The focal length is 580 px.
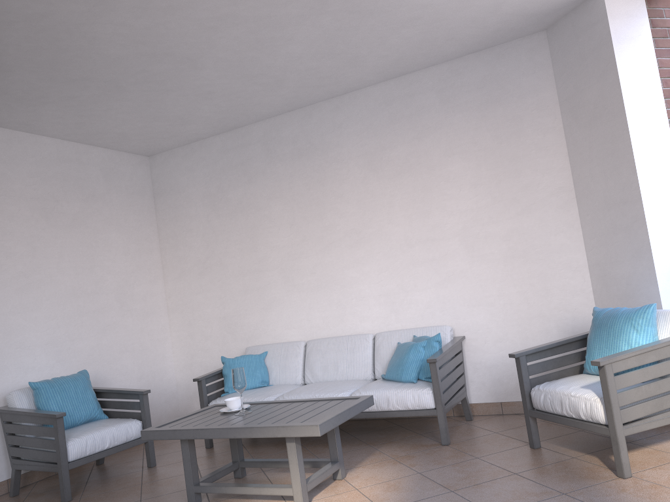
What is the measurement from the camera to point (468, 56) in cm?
472

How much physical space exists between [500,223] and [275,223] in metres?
2.11

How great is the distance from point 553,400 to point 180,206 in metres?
4.19

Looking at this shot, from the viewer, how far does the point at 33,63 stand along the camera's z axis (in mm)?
3792

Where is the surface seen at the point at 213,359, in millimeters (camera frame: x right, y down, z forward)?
(-1232, 1106, 5889)

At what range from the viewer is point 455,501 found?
2.95 m

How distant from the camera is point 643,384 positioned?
3.16m

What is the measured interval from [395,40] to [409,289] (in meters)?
2.00

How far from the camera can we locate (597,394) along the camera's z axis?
3.11 meters

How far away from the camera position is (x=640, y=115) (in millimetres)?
3859

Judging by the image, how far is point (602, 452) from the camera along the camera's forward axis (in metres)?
3.36

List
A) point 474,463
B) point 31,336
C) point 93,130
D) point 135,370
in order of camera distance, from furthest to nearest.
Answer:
point 135,370 → point 93,130 → point 31,336 → point 474,463

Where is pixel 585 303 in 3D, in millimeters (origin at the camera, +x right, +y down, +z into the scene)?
(1865, 391, 4313)

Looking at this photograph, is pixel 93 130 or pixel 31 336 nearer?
pixel 31 336

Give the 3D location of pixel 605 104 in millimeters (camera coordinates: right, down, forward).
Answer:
(1856, -1003, 3980)

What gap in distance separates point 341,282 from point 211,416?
6.27 ft

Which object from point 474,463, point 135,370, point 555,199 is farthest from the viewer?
point 135,370

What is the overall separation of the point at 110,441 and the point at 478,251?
316 cm

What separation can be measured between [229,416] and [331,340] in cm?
157

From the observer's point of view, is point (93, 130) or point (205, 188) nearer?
point (93, 130)

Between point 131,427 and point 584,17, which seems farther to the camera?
point 131,427

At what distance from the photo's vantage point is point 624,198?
3.92 m

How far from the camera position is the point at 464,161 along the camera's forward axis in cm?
473
